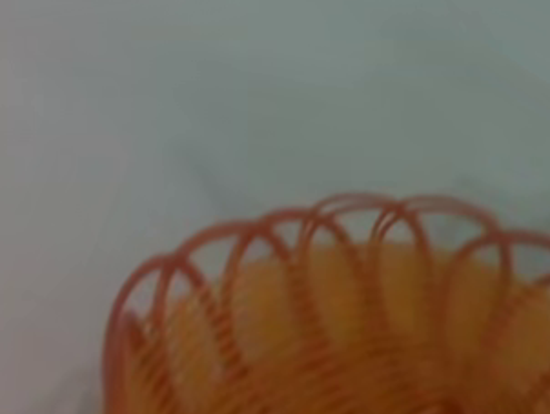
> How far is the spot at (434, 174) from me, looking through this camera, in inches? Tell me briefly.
The depth at the spot at (434, 174) is 18.7 inches.
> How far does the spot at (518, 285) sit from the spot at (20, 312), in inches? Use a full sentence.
The direct distance between the spot at (20, 312) and the spot at (518, 285) works out to 5.8 inches.
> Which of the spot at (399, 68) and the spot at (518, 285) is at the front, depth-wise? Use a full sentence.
Checking the spot at (399, 68) against the spot at (518, 285), the one with less depth is the spot at (518, 285).
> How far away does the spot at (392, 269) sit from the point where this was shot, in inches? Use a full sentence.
The estimated depth of the spot at (392, 269) from the camera is 13.0 inches.
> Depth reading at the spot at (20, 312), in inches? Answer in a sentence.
The distance from the camera to the spot at (20, 312) comes out to 12.9 inches.
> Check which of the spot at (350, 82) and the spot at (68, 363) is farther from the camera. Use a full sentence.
Comparing how far the spot at (350, 82) and the spot at (68, 363) are from the camera, the farther is the spot at (350, 82).
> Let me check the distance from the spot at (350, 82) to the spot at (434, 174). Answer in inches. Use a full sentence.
distance from the spot at (350, 82) to the spot at (434, 174) is roughly 3.2 inches
